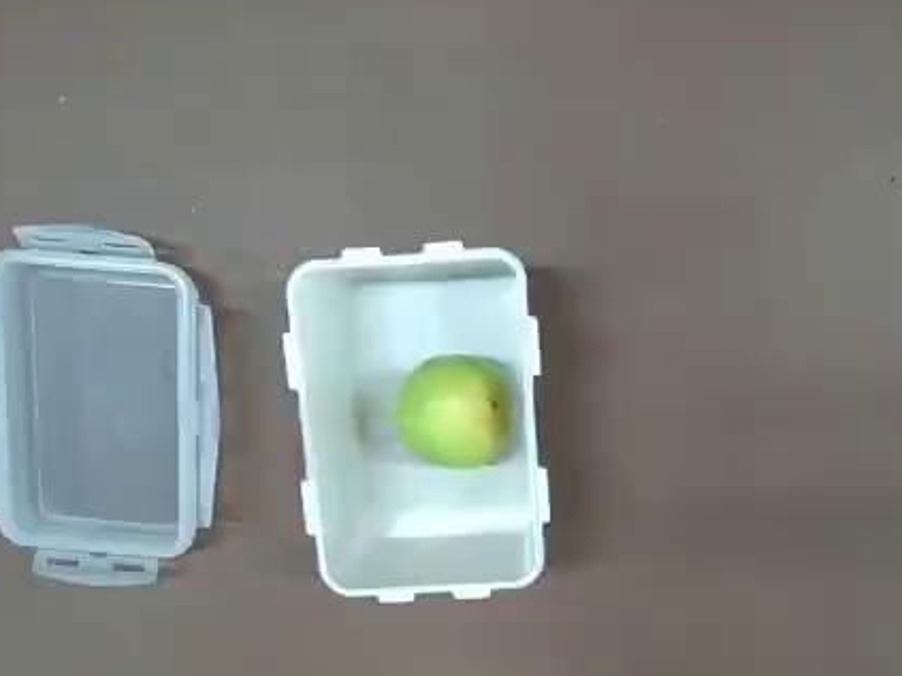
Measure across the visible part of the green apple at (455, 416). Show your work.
Actual size ~ 7.9 cm
Endpoints: (455, 355), (455, 468)
Apparent size = 468 - 355 = 113 px
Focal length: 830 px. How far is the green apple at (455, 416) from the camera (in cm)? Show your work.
Depth = focal length * actual size / apparent size = 830 * 7.9 / 113 = 58.0 cm
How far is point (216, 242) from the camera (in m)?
0.611
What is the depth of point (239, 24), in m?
0.583
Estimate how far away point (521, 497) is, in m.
0.640
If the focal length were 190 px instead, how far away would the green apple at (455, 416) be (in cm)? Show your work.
Depth = focal length * actual size / apparent size = 190 * 7.9 / 113 = 13.3 cm
